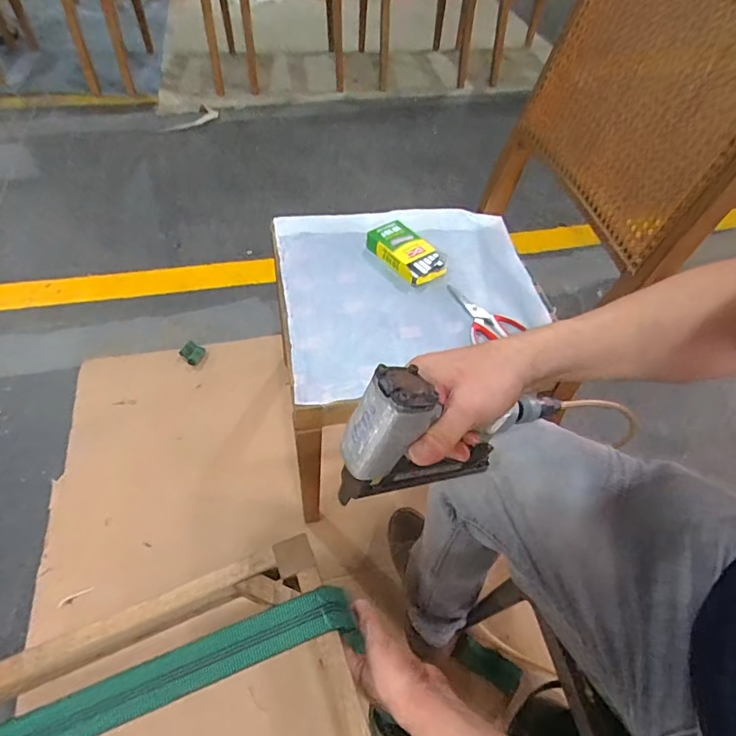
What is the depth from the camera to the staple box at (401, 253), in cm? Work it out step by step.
Edge pixels: (376, 227), (437, 279)
True size parallel to the image plane ≈ 14.4 cm
Size in the image = √((437 - 376)² + (279 - 227)²) = 80 px
Focal length ≈ 480 px
Distance = focal length × true size / size in the image = 480 × 14.4 / 80 = 86.4 cm
